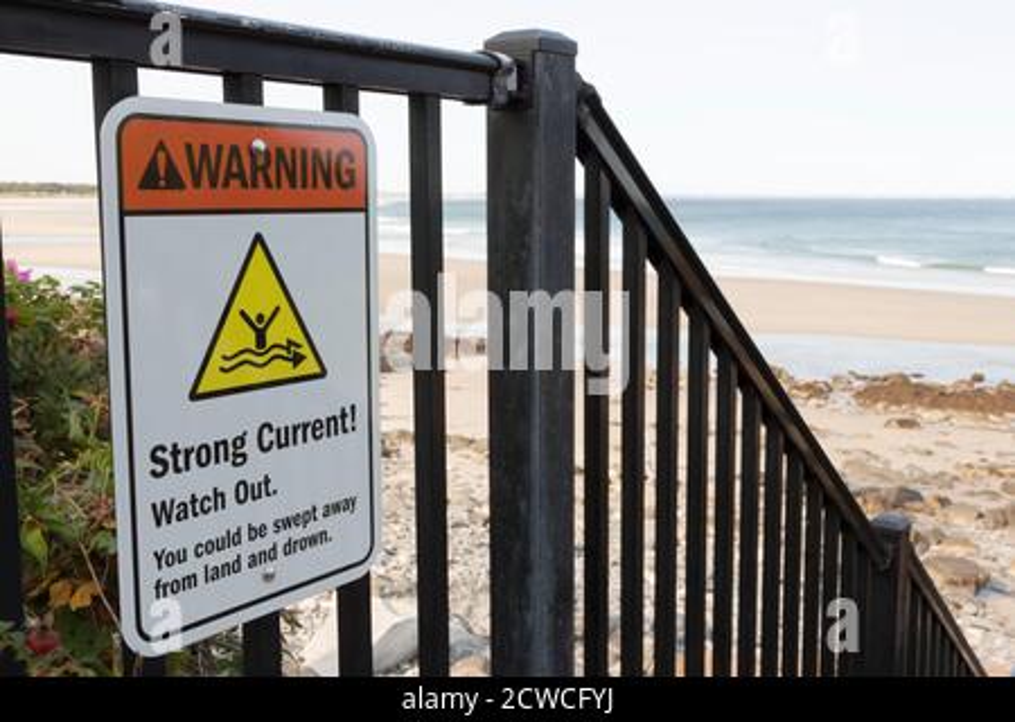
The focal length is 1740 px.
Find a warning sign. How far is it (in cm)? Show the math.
Location: (240, 362)
Edges: (235, 623), (240, 109)
Size in the image = √((240 − 235)² + (623 − 109)²) = 514 px
Real size ≈ 32.9 cm
Depth = focal length × real size / size in the image = 1740 × 32.9 / 514 = 111.4 cm
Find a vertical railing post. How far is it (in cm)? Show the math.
Location: (531, 386)
Edges: (531, 671), (535, 30)
Size in the image = √((535 − 531)² + (671 − 30)²) = 641 px
Real size ≈ 51.8 cm
Depth = focal length × real size / size in the image = 1740 × 51.8 / 641 = 140.6 cm
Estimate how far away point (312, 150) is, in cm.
115.7
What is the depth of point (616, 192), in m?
1.570
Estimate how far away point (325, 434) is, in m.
1.188
